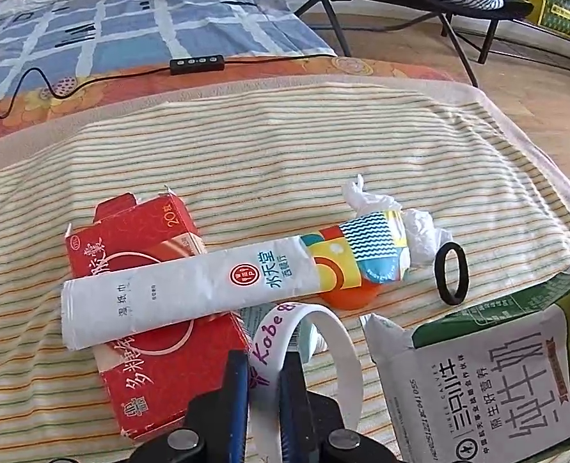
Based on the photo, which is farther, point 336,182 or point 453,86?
point 453,86

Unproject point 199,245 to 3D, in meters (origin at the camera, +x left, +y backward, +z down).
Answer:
(0.050, -0.229, 0.008)

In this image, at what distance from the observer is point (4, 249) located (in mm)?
242

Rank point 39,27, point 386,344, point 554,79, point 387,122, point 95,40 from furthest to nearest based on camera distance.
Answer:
point 554,79
point 39,27
point 95,40
point 387,122
point 386,344

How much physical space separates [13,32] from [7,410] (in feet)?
3.073

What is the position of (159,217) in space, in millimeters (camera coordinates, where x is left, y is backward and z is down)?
(78, -239, -10)

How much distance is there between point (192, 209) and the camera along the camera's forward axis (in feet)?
0.927

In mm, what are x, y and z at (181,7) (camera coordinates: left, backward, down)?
(215, -738, -492)

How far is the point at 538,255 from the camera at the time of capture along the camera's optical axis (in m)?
0.299

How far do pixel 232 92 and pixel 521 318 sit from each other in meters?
0.348

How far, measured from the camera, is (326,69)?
20.31 inches

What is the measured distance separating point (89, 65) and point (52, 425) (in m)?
0.552

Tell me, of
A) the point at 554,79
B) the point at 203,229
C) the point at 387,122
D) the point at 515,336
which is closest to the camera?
the point at 515,336

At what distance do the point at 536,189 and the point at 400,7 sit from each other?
5.547ft

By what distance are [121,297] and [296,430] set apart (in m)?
0.138

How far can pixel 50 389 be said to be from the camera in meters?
0.179

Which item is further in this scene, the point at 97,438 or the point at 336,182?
the point at 336,182

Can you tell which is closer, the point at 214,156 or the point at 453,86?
the point at 214,156

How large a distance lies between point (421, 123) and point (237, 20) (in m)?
0.458

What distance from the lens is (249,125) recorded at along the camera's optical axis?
353mm

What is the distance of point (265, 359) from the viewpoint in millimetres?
113

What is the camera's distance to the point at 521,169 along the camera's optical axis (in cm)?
39.0

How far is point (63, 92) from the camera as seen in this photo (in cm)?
42.2
